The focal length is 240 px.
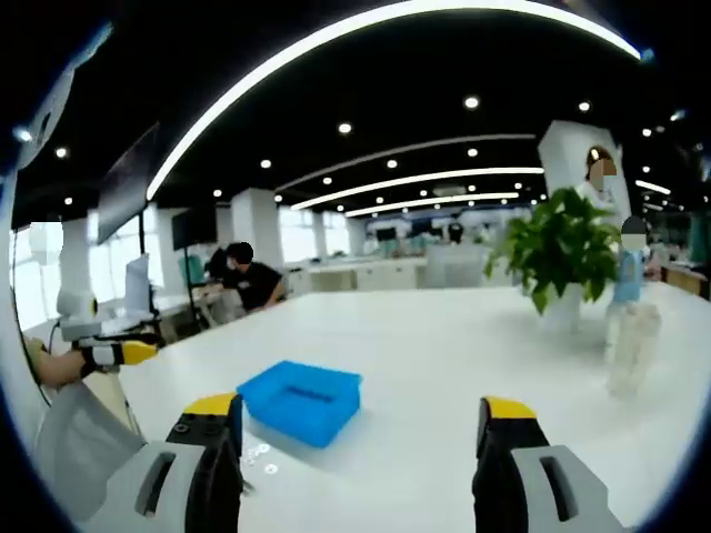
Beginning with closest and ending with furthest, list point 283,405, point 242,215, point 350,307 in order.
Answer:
point 283,405 → point 350,307 → point 242,215

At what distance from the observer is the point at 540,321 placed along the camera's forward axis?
50.1cm

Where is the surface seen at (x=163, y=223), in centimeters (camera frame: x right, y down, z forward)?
(-328.6, -101.0, 286.5)

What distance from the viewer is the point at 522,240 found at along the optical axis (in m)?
0.43

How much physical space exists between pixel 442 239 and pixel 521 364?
460.0 centimetres

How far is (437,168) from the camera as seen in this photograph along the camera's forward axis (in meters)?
4.17

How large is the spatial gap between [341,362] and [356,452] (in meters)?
0.25

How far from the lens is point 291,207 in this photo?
4.62 meters

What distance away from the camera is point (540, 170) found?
3.33m

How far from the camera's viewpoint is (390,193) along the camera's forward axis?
4.62 meters

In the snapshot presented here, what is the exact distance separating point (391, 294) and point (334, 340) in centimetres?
51.1

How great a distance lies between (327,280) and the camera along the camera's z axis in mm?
3673

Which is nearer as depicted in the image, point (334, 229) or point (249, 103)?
point (249, 103)

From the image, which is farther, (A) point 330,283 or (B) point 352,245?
(B) point 352,245

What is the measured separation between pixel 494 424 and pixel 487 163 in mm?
5115

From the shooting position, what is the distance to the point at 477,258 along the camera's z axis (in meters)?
1.47

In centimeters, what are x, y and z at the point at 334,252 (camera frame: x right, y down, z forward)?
(-49.6, -64.3, 486.2)

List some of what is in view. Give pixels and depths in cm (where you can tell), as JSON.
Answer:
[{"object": "bottle", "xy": [628, 321]}, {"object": "potted plant", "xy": [562, 251]}, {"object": "container", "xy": [300, 403], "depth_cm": 32.7}]
